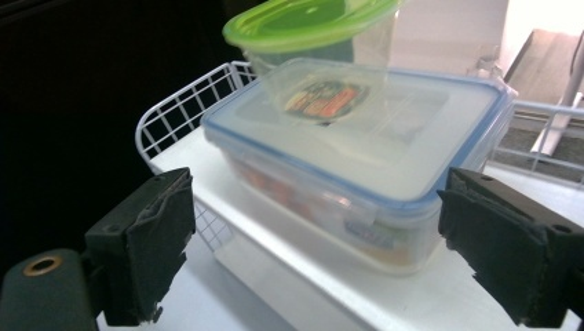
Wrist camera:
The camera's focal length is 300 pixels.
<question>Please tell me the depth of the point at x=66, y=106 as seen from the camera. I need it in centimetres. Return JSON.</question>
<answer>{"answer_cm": 102.2}</answer>
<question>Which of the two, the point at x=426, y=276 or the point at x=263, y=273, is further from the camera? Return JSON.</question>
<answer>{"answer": "point at x=263, y=273"}</answer>
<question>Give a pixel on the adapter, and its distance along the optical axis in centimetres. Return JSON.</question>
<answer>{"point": null, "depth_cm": null}</answer>
